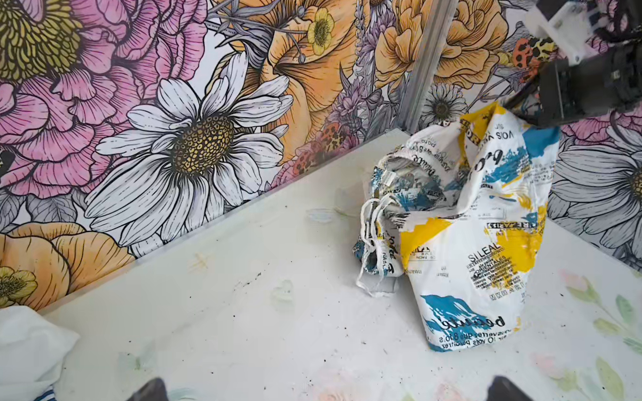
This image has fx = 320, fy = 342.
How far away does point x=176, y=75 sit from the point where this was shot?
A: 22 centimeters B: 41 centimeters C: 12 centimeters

B

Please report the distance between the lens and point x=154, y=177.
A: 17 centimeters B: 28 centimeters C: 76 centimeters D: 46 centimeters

D

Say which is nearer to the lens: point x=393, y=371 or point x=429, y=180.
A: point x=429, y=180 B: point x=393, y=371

B

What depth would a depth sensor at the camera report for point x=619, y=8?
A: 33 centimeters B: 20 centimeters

A

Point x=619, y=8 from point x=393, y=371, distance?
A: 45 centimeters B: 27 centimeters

A

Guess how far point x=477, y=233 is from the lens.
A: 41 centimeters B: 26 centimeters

A

